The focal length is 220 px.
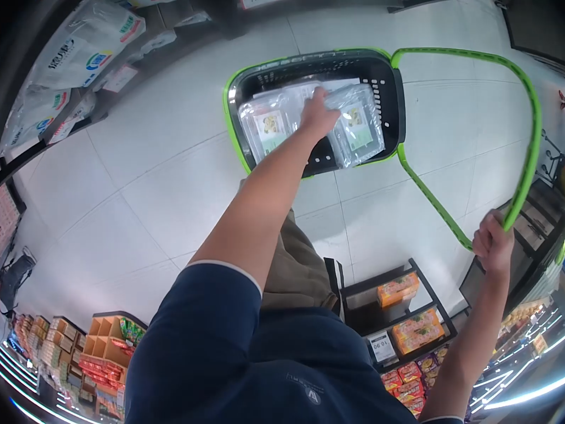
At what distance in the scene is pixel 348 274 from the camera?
166.0cm

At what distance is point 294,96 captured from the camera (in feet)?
1.732

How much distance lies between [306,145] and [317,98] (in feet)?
0.488

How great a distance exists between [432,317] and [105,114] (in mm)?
2563

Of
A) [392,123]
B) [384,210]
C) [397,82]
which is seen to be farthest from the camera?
[384,210]

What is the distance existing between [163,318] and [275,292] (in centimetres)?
30.2

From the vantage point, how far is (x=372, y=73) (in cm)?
58.5

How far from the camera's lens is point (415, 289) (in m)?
1.570

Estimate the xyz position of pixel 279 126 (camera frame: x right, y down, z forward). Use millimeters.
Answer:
(-8, -222, 528)

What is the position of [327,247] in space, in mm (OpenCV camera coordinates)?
(311, 246, 1449)

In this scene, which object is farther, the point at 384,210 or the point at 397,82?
the point at 384,210

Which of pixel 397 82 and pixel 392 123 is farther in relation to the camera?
pixel 392 123

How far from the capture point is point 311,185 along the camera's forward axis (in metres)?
1.177

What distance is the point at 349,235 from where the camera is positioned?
144.5cm

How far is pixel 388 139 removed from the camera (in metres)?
0.640

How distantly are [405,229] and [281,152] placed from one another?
5.368 ft

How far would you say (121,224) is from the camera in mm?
1236

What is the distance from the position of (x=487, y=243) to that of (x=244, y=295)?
1.248ft

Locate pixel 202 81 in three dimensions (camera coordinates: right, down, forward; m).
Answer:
(-0.357, -0.570, 0.776)

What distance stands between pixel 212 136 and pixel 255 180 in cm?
80.5

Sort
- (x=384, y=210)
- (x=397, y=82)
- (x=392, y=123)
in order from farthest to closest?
(x=384, y=210) > (x=392, y=123) > (x=397, y=82)

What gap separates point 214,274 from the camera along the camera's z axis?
19.0 cm
